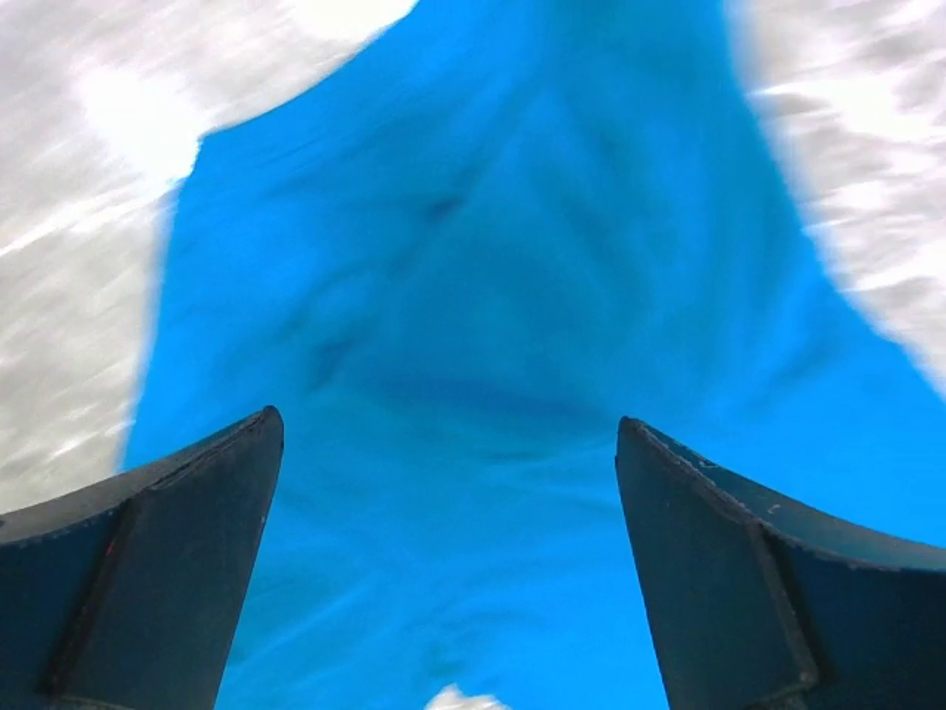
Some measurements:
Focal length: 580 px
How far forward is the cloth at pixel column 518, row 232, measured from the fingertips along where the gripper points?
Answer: 103mm.
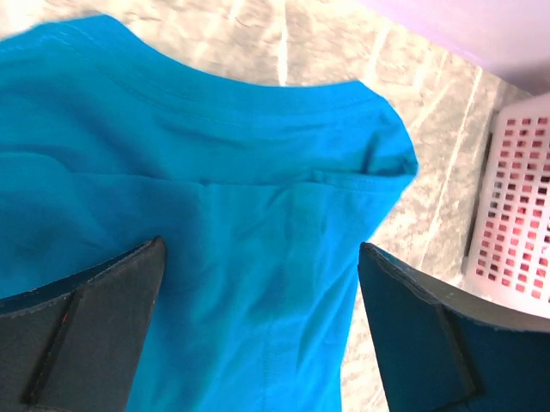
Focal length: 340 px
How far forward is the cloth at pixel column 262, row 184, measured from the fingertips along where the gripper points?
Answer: 45mm.
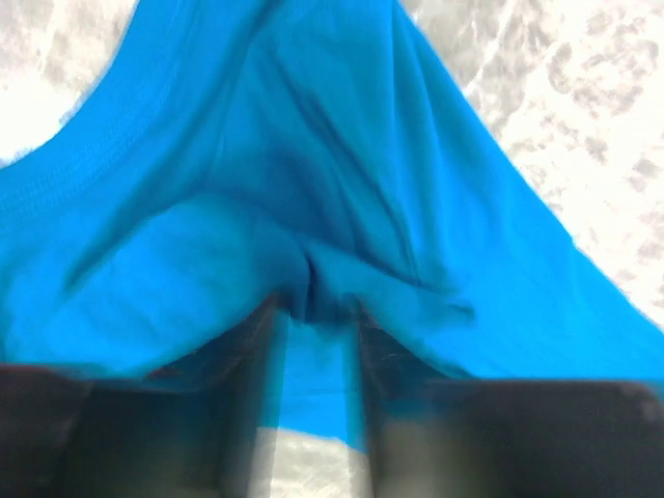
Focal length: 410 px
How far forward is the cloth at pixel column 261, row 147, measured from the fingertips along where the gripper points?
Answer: 76mm.
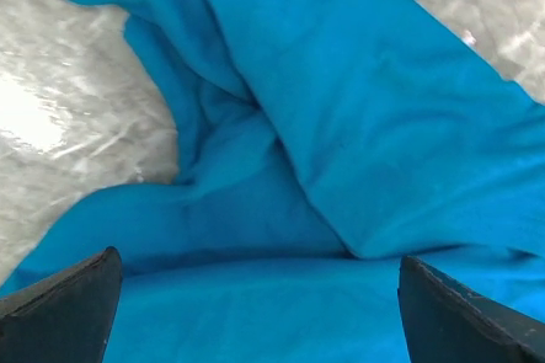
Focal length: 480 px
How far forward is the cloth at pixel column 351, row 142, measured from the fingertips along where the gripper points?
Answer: 100mm.
